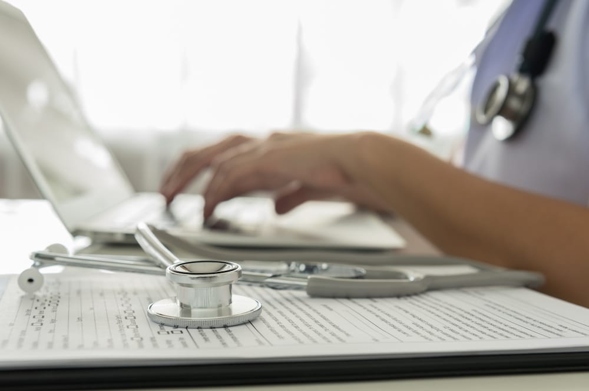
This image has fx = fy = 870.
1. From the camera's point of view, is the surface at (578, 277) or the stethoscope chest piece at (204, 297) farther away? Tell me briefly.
Farther: the surface at (578, 277)
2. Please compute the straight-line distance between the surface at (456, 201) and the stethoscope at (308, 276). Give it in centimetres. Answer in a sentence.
It comes to 14.2 centimeters.
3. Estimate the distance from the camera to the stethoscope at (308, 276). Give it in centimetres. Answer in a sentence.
The camera is 39.3 centimeters from the stethoscope at (308, 276).
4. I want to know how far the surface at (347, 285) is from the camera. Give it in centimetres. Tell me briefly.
About 39.2 centimeters.
